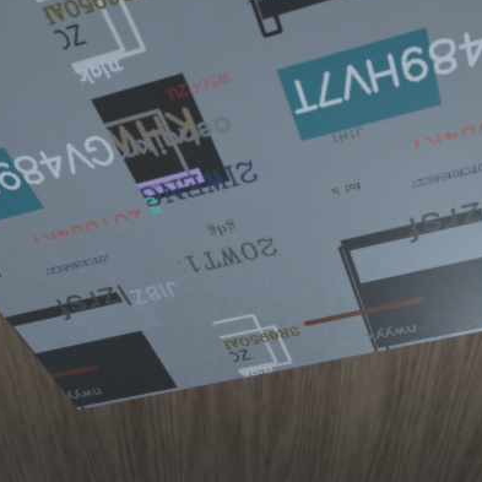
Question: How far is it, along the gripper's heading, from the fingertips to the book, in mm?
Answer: 59 millimeters

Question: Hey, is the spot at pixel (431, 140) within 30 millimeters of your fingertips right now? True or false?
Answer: false

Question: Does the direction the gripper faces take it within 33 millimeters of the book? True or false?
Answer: true

